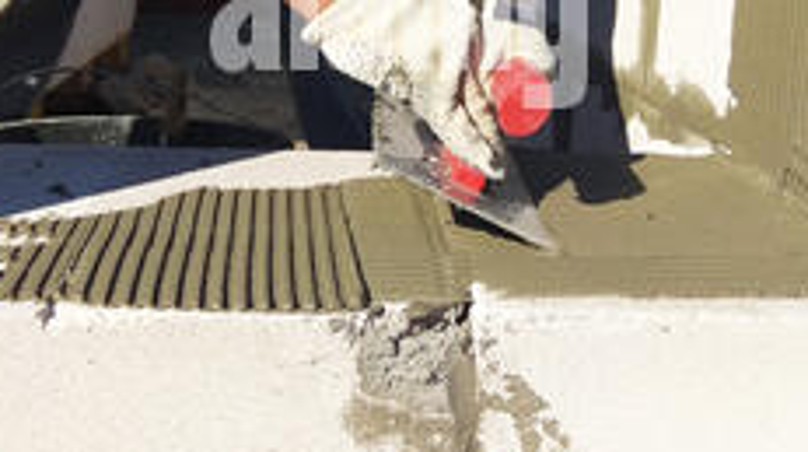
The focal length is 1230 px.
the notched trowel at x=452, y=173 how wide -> 9.9 centimeters
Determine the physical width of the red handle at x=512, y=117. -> 3.8 centimeters
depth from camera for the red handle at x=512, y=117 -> 75.6 centimeters
